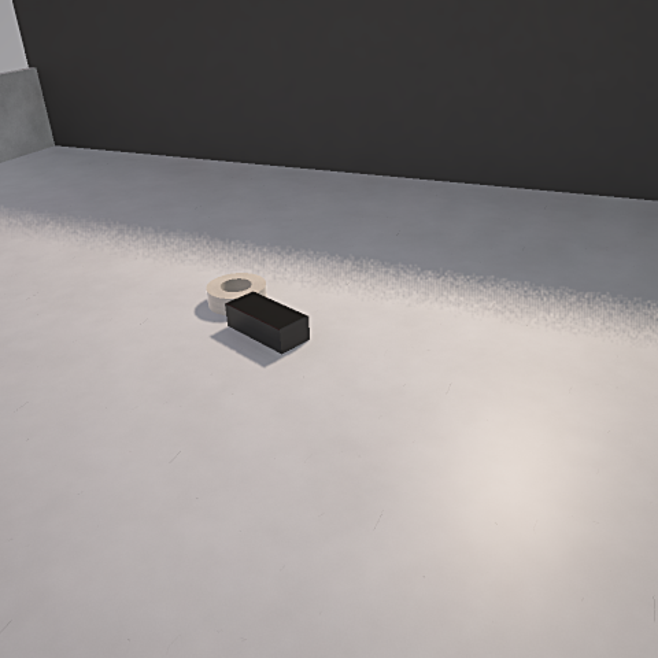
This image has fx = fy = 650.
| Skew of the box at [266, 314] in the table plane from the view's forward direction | 44 deg |
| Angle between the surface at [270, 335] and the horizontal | 89 deg |
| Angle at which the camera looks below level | 29 deg |
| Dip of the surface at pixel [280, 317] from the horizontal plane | 0 deg |
